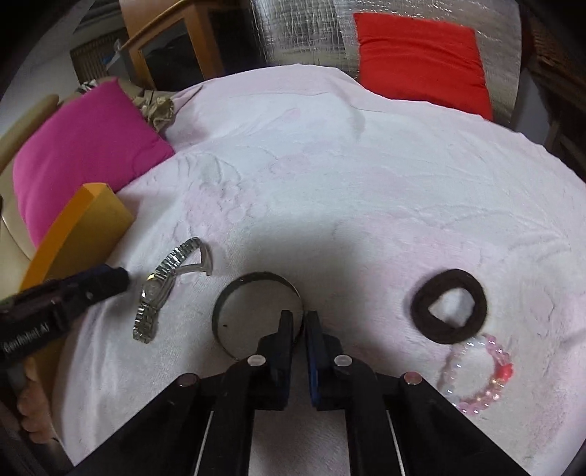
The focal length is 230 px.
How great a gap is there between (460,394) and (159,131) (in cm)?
65.1

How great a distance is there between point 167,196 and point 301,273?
0.661ft

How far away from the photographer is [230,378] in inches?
2.63

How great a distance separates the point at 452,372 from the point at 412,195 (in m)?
0.133

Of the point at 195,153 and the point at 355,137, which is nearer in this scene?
the point at 355,137

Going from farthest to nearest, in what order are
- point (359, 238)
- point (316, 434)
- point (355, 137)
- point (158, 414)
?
point (355, 137), point (359, 238), point (316, 434), point (158, 414)

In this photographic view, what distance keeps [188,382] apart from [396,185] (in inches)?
7.57

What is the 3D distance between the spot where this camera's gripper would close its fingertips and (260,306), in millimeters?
25

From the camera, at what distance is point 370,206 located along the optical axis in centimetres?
16.0

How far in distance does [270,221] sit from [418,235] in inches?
4.31

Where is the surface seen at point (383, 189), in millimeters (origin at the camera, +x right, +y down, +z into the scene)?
(71, -56, 169)

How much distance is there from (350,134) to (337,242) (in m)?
0.174

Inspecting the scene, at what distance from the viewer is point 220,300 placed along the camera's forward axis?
141 millimetres

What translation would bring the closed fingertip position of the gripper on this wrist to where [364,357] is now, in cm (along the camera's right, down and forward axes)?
(3.4, 1.5, -2.4)

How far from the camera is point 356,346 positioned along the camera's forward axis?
0.109 metres

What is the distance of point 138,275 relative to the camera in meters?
0.166

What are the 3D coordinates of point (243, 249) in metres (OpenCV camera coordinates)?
(-0.039, -0.006, 0.162)

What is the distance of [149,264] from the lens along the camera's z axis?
0.172 metres

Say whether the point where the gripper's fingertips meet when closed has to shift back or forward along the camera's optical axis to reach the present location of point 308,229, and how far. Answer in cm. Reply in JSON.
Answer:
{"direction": "forward", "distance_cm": 3.0}

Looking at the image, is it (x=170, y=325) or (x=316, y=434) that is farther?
(x=170, y=325)

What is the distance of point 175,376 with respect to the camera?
0.114m

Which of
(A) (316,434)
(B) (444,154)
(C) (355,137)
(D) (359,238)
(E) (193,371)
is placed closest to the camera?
(A) (316,434)

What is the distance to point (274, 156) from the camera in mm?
238

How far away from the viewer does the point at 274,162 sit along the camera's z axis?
0.229 meters

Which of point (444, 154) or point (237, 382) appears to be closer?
point (237, 382)

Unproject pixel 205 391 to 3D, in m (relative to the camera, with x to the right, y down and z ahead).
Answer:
(-0.032, 0.047, 0.065)

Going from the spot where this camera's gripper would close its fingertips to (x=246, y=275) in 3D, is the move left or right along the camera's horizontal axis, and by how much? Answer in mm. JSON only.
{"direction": "left", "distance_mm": 35}
